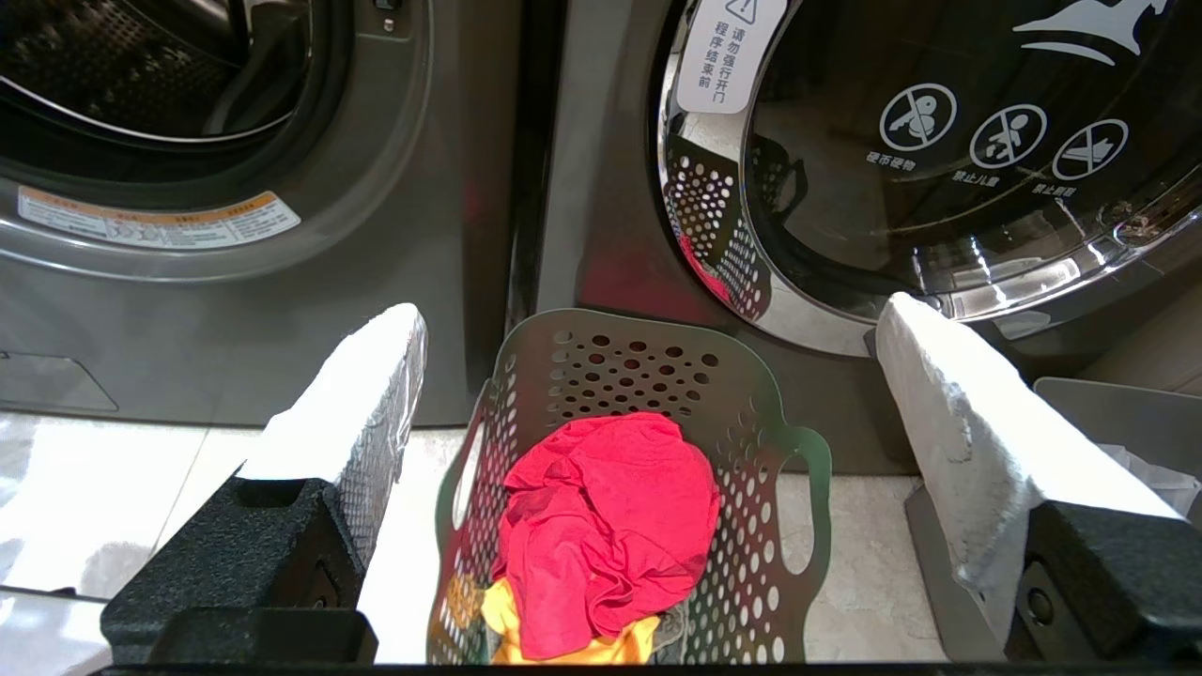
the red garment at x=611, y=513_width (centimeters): 25.4
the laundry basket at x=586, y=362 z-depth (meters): 0.662
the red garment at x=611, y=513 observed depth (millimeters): 632
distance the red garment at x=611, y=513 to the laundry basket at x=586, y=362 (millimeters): 159
